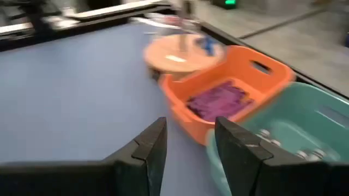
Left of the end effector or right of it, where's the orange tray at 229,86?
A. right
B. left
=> A
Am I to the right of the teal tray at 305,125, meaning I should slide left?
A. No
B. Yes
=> A
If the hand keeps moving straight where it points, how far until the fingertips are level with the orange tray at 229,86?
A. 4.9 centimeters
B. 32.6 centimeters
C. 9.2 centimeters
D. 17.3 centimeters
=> D
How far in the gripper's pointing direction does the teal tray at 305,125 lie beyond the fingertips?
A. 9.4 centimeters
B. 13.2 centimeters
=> A
